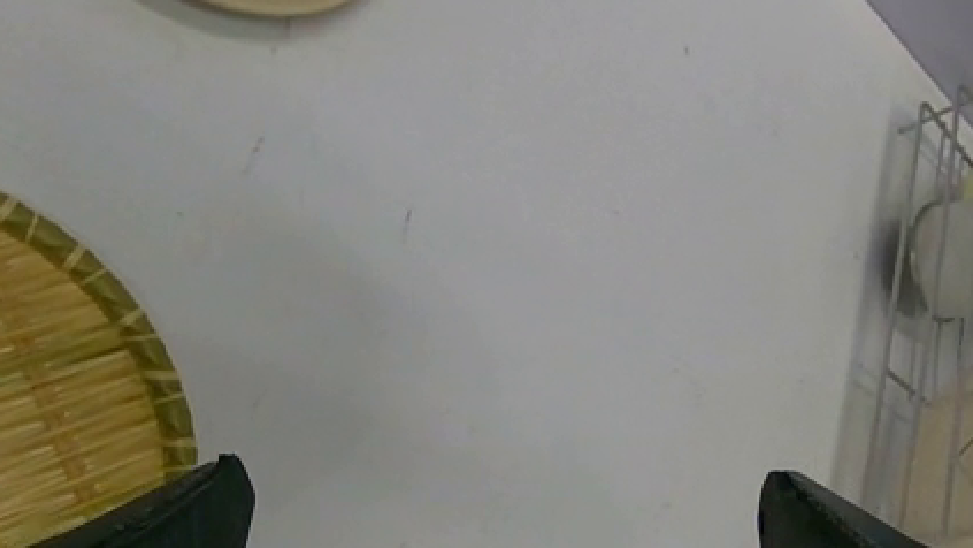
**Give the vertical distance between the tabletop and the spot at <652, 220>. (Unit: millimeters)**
It's 0 millimeters up.

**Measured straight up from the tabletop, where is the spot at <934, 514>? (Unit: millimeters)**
Its height is 61 millimeters.

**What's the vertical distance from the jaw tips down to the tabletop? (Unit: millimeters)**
The tips are 181 millimeters up.

